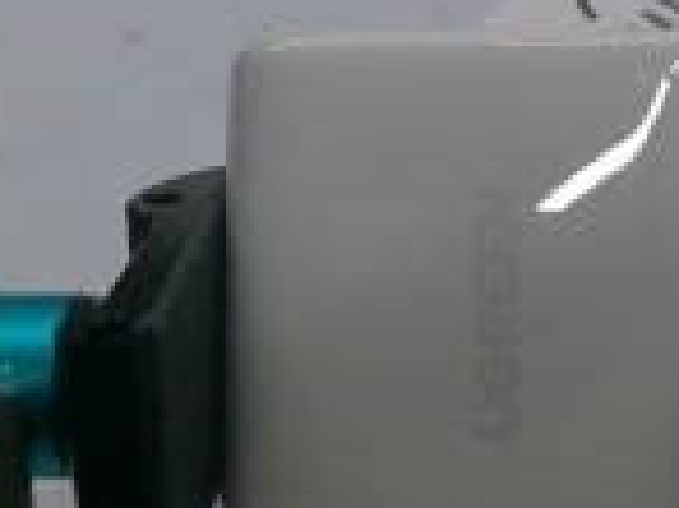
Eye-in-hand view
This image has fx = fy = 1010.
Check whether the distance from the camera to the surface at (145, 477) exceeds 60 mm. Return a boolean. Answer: true
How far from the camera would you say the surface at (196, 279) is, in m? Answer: 0.090 m
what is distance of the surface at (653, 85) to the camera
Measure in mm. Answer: 93 mm
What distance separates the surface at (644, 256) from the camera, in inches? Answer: 3.6 in
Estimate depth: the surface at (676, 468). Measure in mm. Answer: 89 mm
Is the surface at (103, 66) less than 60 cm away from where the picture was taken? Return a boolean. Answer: true
